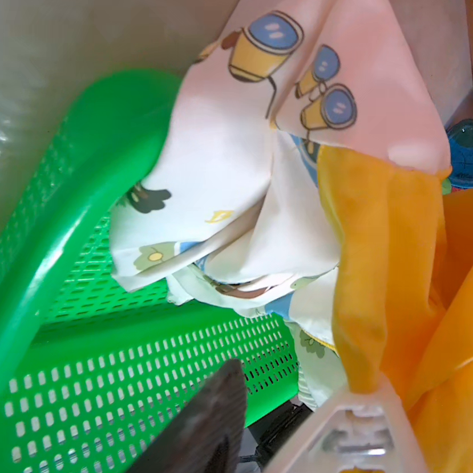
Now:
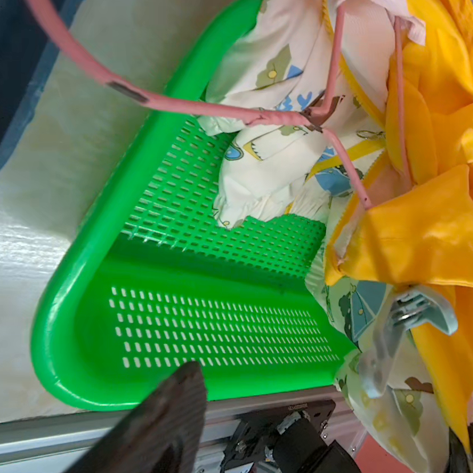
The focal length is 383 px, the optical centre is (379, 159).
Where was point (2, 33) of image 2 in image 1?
out of view
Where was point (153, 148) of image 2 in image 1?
out of view
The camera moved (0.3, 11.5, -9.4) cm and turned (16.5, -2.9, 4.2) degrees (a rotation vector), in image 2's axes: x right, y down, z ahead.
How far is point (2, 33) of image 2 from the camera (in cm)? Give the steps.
In image 1: out of view, so can't triangulate
Depth: about 20.5 cm
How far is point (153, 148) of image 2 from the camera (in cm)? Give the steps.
In image 1: out of view, so can't triangulate
Depth: about 19.7 cm
